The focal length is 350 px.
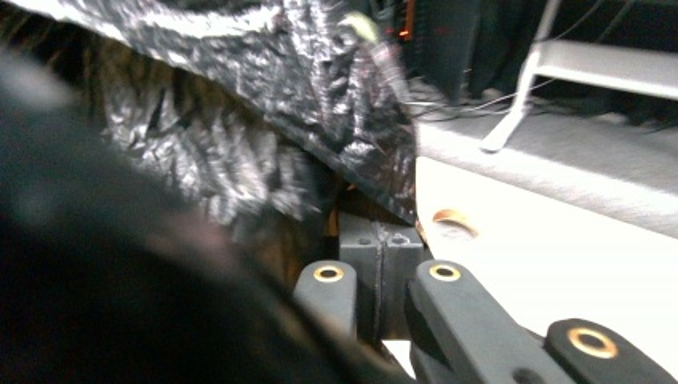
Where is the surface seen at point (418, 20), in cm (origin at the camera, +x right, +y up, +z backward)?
(42.7, 92.0, -185.4)

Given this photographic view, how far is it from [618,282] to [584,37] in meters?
1.743

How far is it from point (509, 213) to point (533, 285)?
0.273ft

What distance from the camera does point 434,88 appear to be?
1887 millimetres

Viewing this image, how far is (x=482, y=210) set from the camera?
33.9 centimetres

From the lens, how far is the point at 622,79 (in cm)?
145.2

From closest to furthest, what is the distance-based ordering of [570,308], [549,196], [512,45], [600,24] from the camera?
[570,308] < [549,196] < [600,24] < [512,45]

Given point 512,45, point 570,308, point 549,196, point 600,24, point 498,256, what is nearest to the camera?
point 570,308

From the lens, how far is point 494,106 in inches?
72.09

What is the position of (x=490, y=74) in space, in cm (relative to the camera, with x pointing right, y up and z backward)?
(81.4, 63.0, -185.7)

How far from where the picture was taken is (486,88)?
75.17 inches

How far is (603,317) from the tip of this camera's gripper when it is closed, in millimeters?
243

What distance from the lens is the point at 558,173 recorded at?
1.414 meters

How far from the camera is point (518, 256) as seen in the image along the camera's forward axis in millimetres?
294

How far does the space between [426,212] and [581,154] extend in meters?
1.526

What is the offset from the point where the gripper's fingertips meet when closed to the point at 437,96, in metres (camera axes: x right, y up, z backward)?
(0.526, 0.519, -1.762)

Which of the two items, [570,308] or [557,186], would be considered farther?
[557,186]

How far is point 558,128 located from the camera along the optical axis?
65.96 inches

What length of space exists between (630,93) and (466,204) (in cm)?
181.8

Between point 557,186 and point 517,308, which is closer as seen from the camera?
point 517,308

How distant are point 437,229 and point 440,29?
1682 millimetres

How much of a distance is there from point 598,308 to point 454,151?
1.375m

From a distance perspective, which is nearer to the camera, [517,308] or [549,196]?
[517,308]

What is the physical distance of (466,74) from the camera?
1618 millimetres

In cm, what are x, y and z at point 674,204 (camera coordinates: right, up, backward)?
(120.9, -4.4, -124.6)

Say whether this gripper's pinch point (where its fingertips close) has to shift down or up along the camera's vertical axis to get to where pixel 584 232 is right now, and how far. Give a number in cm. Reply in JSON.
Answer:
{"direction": "down", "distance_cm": 3.1}
